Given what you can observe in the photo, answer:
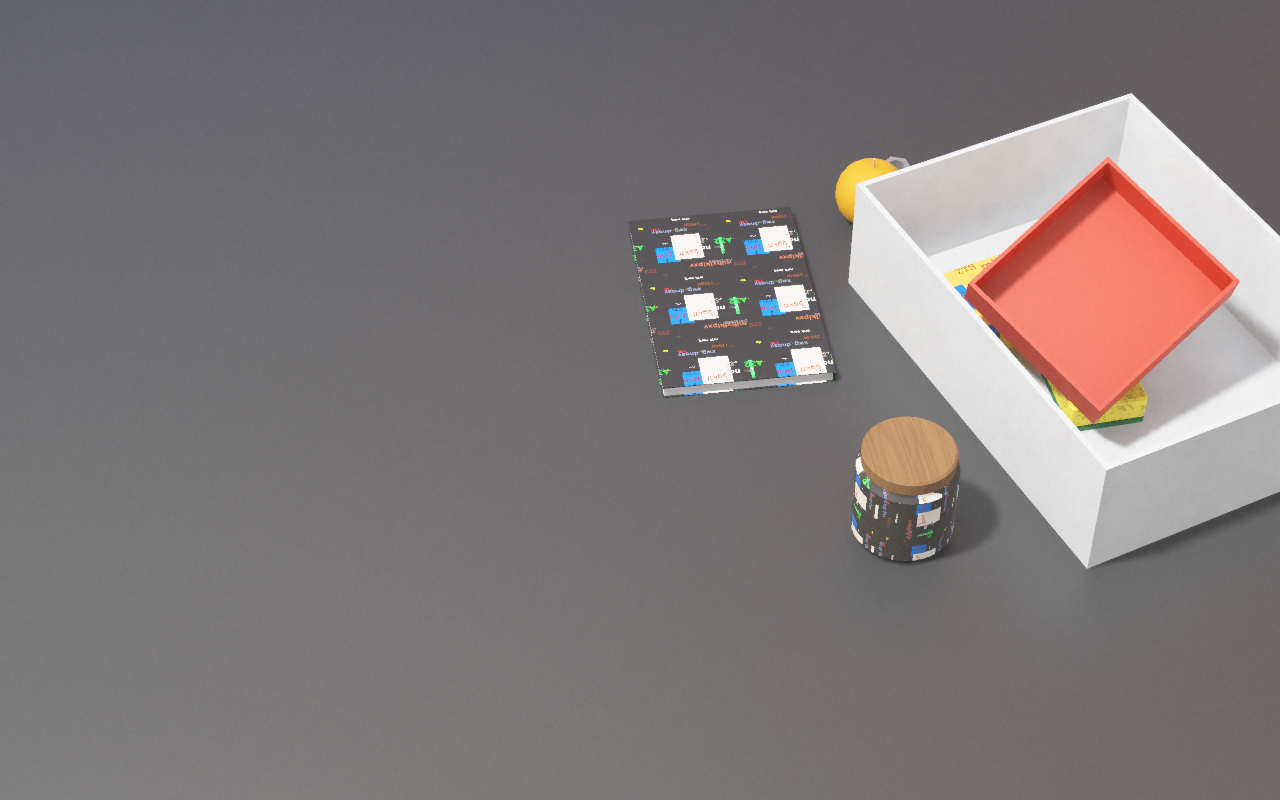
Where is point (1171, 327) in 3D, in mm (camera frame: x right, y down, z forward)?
(468, -64, 2178)

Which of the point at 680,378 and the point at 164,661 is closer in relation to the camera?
the point at 164,661

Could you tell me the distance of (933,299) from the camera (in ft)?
7.141

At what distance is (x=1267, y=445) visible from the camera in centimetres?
208.0

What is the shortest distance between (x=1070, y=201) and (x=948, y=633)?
0.425m

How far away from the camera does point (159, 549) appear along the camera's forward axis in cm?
208.8

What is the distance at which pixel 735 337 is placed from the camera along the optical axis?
2256 millimetres

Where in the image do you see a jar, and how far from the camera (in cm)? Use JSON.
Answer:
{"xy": [905, 489], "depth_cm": 201.7}

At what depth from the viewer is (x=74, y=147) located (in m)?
2.469

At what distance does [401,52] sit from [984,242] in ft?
2.141

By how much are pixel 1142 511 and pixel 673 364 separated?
443 millimetres

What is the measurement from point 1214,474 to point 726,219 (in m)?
0.552

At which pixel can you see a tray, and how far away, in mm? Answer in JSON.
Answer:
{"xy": [1100, 289], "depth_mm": 2190}

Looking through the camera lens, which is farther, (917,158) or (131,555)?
(917,158)

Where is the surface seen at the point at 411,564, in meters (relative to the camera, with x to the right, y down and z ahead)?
(-0.192, 0.138, 2.077)

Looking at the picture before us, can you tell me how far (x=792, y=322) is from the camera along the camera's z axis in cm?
227.0

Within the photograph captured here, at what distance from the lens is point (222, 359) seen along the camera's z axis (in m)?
2.253

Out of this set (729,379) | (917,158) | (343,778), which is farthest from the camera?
(917,158)

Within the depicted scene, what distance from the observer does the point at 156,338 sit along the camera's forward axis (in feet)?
7.455
